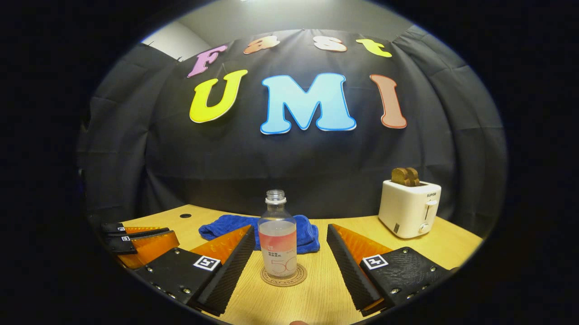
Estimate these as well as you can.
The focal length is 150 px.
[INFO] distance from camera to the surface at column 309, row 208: 51.4 centimetres
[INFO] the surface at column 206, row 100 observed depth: 57.5 centimetres
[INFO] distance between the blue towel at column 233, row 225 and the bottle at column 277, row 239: 28.5 centimetres
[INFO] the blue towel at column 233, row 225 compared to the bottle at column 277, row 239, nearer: The bottle
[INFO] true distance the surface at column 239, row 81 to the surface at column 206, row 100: 20.3 centimetres
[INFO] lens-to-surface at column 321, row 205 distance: 50.5 centimetres
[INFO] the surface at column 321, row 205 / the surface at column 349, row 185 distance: 12.8 centimetres
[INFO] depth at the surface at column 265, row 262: 18.8 centimetres
